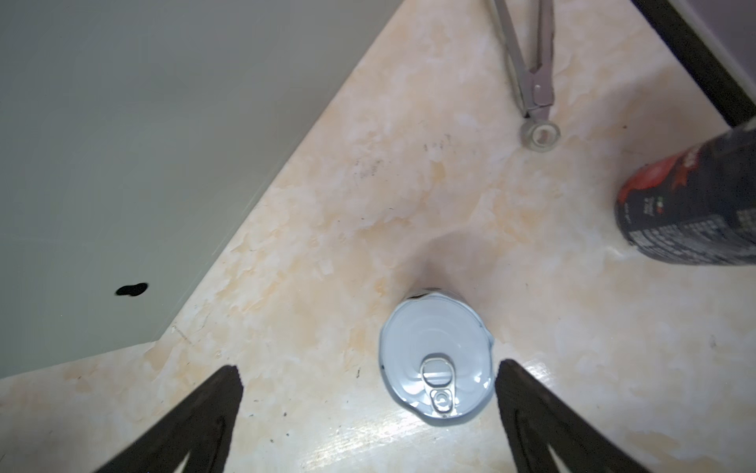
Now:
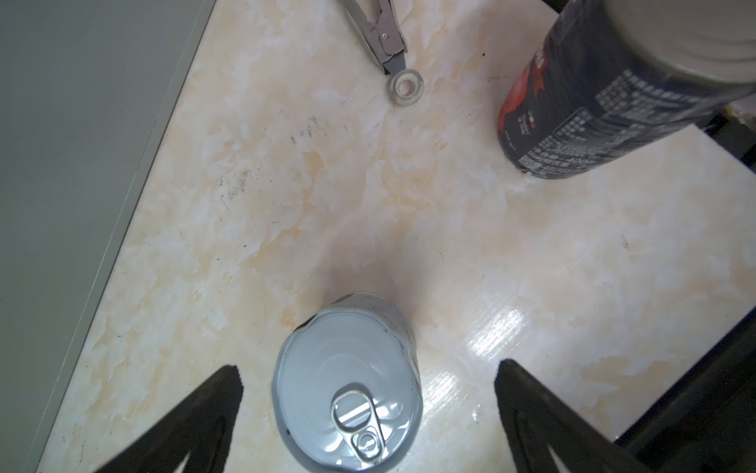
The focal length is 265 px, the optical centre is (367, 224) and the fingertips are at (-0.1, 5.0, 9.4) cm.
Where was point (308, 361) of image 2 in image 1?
[412, 324]
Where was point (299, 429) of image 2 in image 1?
[392, 368]
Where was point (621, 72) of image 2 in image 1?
out of view
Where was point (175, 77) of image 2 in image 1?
[346, 69]
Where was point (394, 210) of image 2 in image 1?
[496, 235]
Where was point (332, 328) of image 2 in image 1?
[437, 307]
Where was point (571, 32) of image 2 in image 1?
[732, 154]
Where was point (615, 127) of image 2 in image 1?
[745, 242]
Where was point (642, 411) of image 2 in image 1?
out of view
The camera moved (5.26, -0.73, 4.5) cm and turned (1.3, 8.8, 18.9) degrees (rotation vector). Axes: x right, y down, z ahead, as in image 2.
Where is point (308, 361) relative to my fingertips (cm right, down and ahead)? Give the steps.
In image 1: (412, 324)
Lens distortion: small
Without the rotation = (412, 324) rotated by (-1.3, -8.8, -18.9) degrees = (402, 315)
Shift in x = 402 - 308 = 94 px
Pixels from centre = 402 - 367 = 35 px
Depth = (focal length × move right - pixels from centre × move ahead) / shift = (265 × 5.26 - 35 × 4.5) / 94 = (1393.9 - 157.5) / 94 = 1236.4 / 94 = 13.2 cm
Right of the camera ≈ -2.9 cm
Down from the camera ≈ 6.4 cm
From the fingertips = (right, down, depth) - fingertips = (-2.9, 6.4, 13.2) - (-0.1, 5.0, 9.4) = (-2.8, 1.4, 3.8) cm
Would closing now pinch that exact spot? no
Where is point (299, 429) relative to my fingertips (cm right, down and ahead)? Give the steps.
In image 1: (392, 368)
Lens distortion: small
Without the rotation = (392, 368) rotated by (-1.3, -8.8, -18.9) degrees = (398, 364)
Shift in x = 398 - 299 = 99 px
Pixels from centre = 398 - 367 = 31 px
Depth = (focal length × move right - pixels from centre × move ahead) / shift = (265 × 5.26 - 31 × 4.5) / 99 = (1393.9 - 139.5) / 99 = 1254.4 / 99 = 12.7 cm
Right of the camera ≈ -3.2 cm
Down from the camera ≈ 9.2 cm
From the fingertips = (right, down, depth) - fingertips = (-3.2, 9.2, 12.7) - (-0.1, 5.0, 9.4) = (-3.1, 4.2, 3.3) cm
Would closing now pinch that exact spot? no
